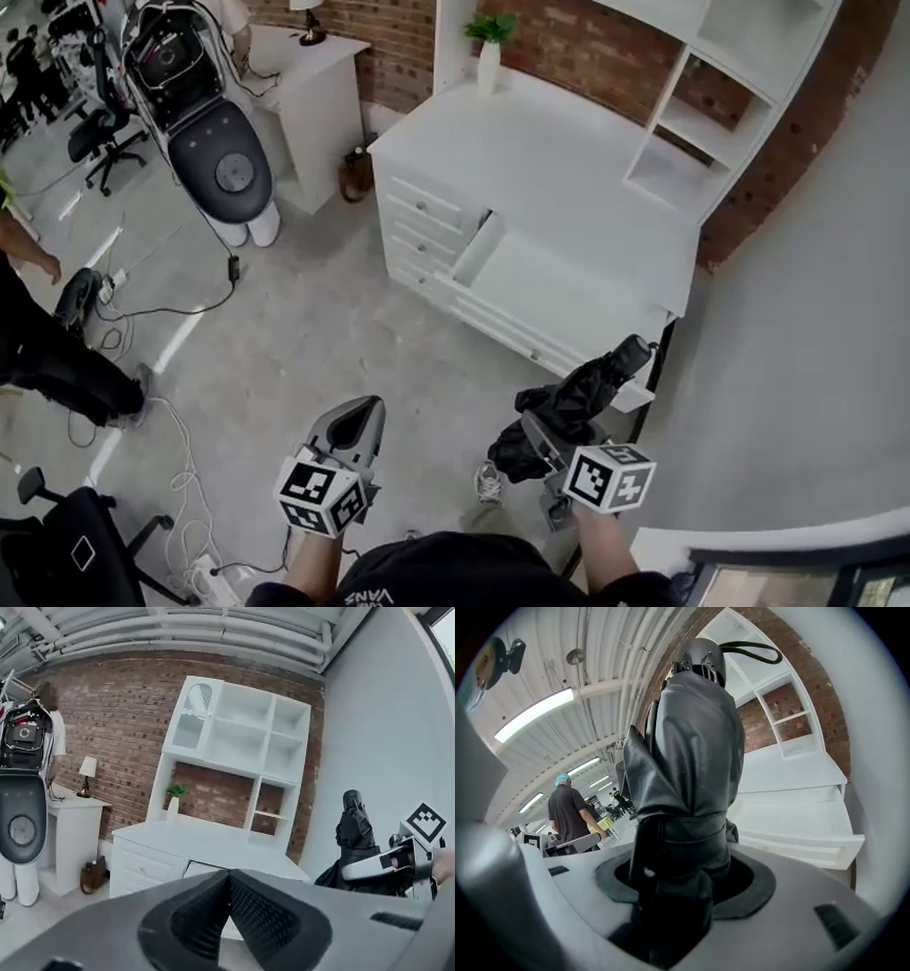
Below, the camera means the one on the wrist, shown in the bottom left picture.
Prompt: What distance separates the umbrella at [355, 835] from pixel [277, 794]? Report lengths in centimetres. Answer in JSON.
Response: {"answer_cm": 117.8}

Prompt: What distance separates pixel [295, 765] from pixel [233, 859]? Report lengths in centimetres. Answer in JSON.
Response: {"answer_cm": 85.1}

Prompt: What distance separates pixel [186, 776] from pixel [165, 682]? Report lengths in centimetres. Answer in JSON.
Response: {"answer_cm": 104.9}

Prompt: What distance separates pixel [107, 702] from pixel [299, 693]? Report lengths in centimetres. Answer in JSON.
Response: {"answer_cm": 208.9}

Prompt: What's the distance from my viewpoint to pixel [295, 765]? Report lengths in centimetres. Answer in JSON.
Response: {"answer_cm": 119.2}

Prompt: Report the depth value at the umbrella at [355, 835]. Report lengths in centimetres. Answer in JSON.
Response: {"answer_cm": 22.5}

